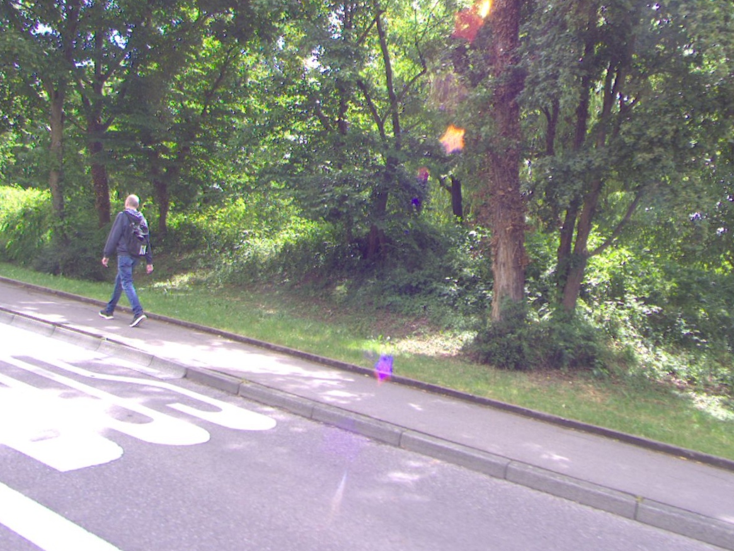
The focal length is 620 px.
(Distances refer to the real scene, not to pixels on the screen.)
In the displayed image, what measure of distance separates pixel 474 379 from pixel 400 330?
14.3 ft

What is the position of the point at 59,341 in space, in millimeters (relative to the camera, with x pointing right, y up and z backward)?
(-3987, -824, -8282)

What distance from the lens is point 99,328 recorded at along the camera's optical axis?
348 inches

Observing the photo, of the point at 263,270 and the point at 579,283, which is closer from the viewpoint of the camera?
the point at 579,283

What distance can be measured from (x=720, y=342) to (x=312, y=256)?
10.4 metres

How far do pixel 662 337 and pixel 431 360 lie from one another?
203 inches

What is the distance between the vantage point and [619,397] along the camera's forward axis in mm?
8705

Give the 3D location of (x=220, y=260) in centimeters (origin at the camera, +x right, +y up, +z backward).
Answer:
(-428, 42, -1838)

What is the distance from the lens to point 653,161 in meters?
8.11

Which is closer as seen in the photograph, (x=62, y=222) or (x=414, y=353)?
(x=414, y=353)

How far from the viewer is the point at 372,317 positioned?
13399 mm

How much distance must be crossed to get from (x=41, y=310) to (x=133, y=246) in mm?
1799

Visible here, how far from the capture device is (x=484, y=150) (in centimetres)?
946

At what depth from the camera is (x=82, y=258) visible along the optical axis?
54.0 feet

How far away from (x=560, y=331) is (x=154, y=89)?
44.2 feet

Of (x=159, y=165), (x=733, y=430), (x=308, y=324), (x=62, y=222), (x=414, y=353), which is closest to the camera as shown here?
(x=733, y=430)

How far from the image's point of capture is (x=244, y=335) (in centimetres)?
946

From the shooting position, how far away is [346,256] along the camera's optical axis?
678 inches

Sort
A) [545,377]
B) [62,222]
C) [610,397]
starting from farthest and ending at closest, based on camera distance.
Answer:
[62,222], [545,377], [610,397]

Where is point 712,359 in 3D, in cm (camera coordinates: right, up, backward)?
(619, -144, -1089)

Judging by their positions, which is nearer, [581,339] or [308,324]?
[581,339]

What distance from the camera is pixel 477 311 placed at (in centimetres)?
1292

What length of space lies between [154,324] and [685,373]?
8.77 metres
